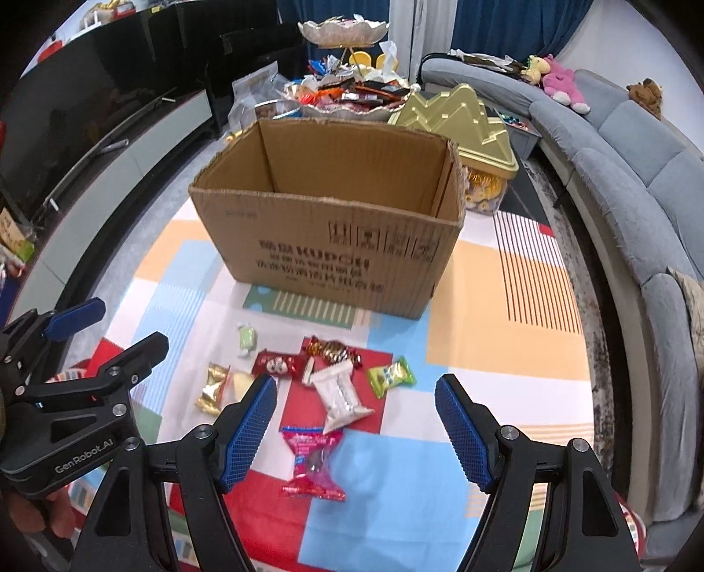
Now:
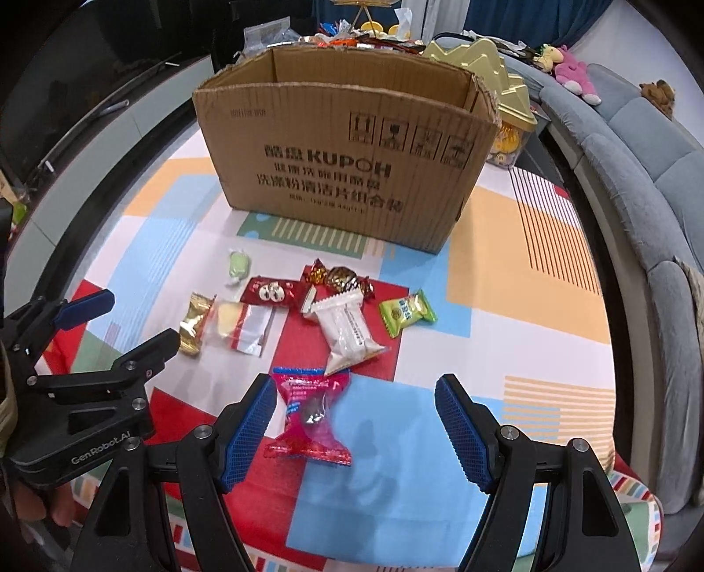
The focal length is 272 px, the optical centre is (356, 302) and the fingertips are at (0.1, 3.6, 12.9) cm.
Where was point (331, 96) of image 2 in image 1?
[310, 208]
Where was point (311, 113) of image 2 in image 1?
[295, 220]
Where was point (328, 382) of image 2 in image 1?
[326, 438]
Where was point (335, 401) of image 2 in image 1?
[332, 453]
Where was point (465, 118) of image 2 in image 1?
[429, 224]
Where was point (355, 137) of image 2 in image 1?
[335, 240]
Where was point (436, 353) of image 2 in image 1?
[416, 409]
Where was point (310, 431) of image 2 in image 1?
[313, 477]
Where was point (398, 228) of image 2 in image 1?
[382, 302]
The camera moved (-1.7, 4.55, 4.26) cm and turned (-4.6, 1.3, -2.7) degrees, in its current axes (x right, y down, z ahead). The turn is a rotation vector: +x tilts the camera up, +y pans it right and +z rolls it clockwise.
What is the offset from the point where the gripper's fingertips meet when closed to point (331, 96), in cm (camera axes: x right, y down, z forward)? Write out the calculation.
In image 1: (310, 208)
Lens distortion: too large to triangulate
Depth ~ 13.2 cm
Right of the camera ~ -1.5 cm
Down from the camera ~ -12.8 cm
From the fingertips = (right, down, depth) - fingertips = (-1.5, -12.8, 13.2) - (0.1, 3.6, 12.9) = (-1.6, -16.4, 0.3) cm
Is that point where the fingertips would close? no
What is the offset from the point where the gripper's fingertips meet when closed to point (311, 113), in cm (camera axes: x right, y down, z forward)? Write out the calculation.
In image 1: (295, 220)
Lens distortion: too large to triangulate
Depth ~ 14.7 cm
Right of the camera ~ -3.0 cm
Down from the camera ~ -12.6 cm
From the fingertips = (right, down, depth) - fingertips = (-3.0, -12.6, 14.7) - (0.1, 3.6, 12.9) = (-3.1, -16.2, 1.8) cm
Is that point where the fingertips would close? no
